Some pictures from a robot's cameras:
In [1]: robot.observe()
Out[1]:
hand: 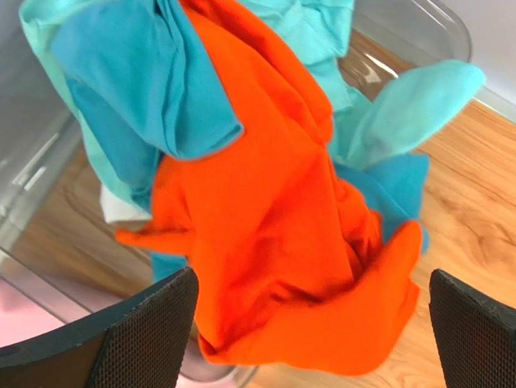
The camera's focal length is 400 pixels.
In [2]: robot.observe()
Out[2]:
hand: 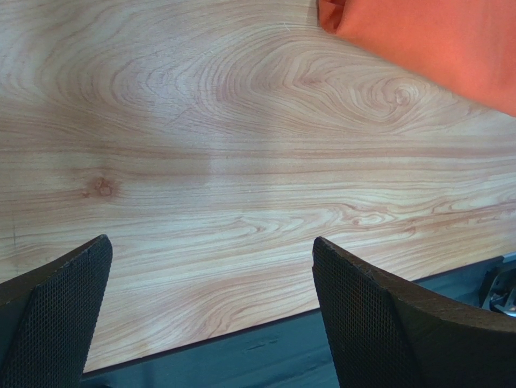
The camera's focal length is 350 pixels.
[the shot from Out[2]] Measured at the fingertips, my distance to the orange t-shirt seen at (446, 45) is 18.0 cm.
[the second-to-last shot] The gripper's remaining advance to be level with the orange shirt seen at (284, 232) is 9.3 cm.
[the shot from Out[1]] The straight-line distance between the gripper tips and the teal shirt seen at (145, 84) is 18.3 cm.
